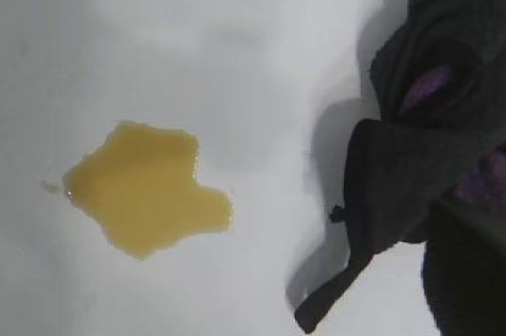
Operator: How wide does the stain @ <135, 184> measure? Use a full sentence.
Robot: To grasp the stain @ <135, 184>, the gripper must open about 5.9 cm.
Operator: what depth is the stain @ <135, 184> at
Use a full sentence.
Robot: From where the picture was taken, the stain @ <135, 184> is about 28.6 cm away.
